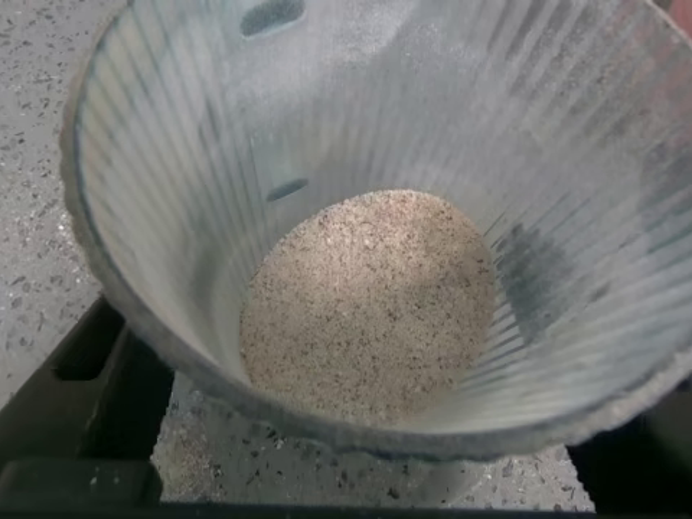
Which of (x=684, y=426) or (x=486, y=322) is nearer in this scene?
(x=684, y=426)

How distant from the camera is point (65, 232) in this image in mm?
162

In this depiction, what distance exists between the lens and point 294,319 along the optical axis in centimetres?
15.2

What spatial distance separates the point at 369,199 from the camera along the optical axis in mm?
168

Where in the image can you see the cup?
[219, 146]

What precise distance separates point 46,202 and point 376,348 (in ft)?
0.436

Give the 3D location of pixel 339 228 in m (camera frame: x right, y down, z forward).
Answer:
(-0.003, -0.011, 0.165)

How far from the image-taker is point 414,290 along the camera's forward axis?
15.9 centimetres

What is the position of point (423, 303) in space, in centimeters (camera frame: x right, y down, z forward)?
(2.5, 1.5, 15.8)

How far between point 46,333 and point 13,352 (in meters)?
0.011

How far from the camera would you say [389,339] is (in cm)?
15.2

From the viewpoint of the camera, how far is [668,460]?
0.235 ft

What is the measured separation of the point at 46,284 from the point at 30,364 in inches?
1.09

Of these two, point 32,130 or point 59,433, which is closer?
point 59,433

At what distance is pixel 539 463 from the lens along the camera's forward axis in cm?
14.6

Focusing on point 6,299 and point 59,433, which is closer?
point 59,433

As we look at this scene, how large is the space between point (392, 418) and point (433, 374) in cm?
1.9

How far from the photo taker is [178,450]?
0.446 feet
